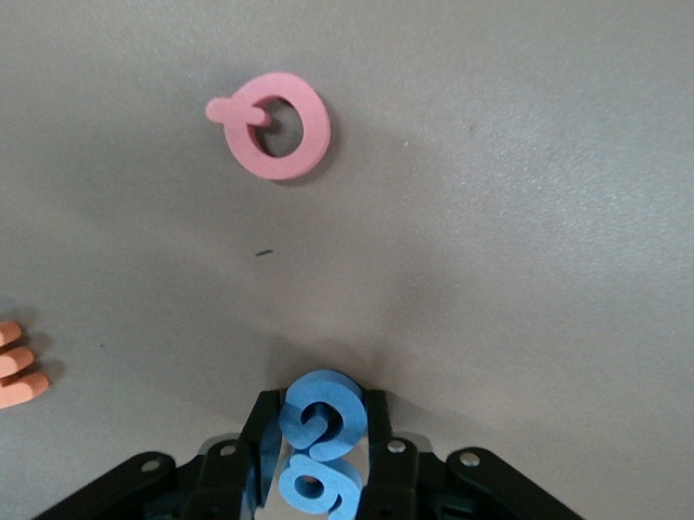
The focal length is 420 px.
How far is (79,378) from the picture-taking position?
165 mm

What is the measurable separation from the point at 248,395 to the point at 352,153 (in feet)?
0.324

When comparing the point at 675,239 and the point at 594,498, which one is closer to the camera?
the point at 675,239

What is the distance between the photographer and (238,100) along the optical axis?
0.130 metres

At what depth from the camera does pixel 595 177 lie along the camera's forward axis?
13.4 centimetres

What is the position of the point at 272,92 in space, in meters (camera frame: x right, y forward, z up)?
(-0.024, 0.129, 0.052)

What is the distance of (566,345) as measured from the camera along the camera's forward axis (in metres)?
0.147

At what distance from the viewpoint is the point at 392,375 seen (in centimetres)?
15.4

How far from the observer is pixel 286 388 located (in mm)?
159

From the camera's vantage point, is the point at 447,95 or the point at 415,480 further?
the point at 447,95

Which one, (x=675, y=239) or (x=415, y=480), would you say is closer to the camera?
(x=415, y=480)

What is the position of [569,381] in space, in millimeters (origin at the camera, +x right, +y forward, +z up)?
(79, 150, -43)

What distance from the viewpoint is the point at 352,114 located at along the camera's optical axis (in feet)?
0.447

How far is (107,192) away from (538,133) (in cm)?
14.8

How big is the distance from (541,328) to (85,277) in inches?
6.60

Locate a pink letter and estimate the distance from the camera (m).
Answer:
(272, 124), 0.139 m

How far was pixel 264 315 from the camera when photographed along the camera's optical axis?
153 mm

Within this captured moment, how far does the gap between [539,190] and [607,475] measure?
11.1cm
